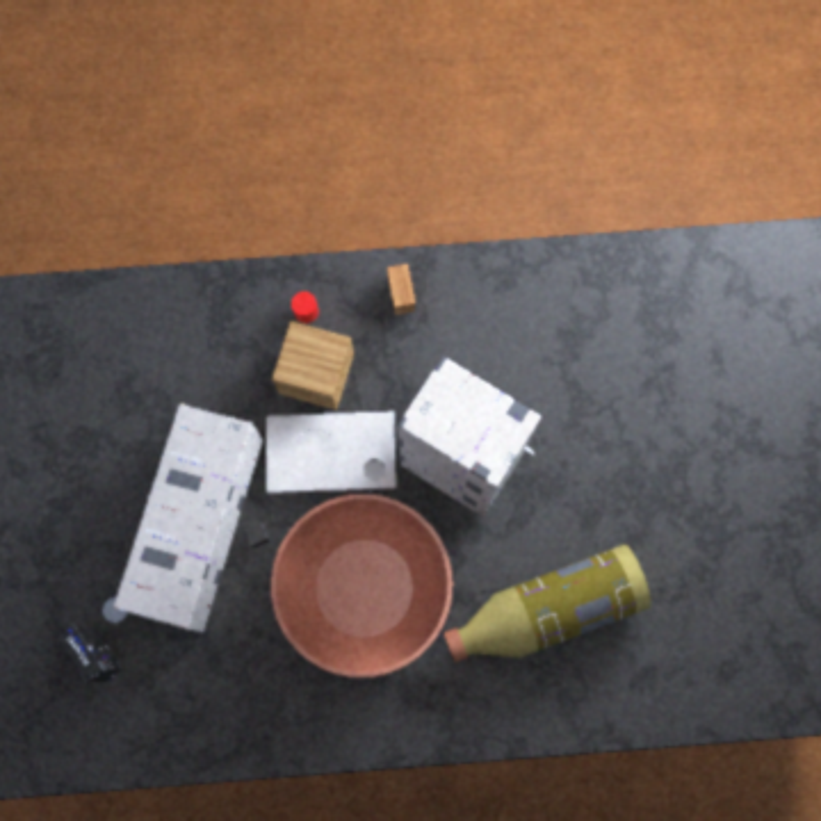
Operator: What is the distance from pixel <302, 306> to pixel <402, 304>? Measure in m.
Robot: 0.102
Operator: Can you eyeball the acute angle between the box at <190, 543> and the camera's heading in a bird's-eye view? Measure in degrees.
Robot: 17
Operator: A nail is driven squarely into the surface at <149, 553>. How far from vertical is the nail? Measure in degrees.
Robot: 0
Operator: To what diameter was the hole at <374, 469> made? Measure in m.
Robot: 0.023
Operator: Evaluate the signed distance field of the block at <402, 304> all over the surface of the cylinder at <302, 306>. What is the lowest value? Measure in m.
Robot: 0.078
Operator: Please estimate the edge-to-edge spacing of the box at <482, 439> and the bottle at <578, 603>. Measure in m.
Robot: 0.076
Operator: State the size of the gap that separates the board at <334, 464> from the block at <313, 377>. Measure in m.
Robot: 0.008
